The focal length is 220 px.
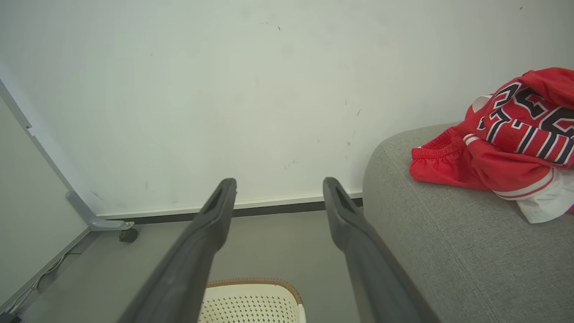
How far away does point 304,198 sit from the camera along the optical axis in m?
0.773

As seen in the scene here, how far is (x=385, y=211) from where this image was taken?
40.6 centimetres

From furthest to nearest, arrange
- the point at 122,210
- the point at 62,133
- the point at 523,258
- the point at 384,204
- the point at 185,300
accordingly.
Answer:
the point at 122,210
the point at 62,133
the point at 384,204
the point at 523,258
the point at 185,300

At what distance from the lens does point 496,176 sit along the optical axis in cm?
23.7

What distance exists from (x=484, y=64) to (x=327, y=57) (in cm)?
39.2

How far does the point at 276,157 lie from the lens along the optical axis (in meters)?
0.705

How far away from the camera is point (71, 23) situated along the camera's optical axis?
540mm

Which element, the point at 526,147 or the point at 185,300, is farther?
the point at 526,147

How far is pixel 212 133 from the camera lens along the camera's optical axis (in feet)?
2.240

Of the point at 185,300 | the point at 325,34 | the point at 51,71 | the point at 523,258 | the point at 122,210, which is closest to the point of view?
the point at 185,300

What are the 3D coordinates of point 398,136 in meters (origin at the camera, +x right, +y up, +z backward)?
(0.250, 0.097, -0.480)

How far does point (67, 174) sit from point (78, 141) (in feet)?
0.529

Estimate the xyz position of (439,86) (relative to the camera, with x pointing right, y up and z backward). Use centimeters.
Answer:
(39.6, 24.2, -54.7)

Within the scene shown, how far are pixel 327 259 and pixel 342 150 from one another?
331 mm

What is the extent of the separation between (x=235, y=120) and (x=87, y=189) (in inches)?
28.75

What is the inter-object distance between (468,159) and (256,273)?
0.575 m

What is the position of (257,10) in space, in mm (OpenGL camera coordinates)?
(-72, 401, -500)

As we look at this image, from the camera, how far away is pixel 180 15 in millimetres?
519

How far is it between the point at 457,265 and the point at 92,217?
1.149 meters

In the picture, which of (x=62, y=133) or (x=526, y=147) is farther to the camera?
(x=62, y=133)

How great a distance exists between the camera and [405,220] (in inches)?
13.38

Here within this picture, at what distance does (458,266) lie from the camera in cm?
23.8
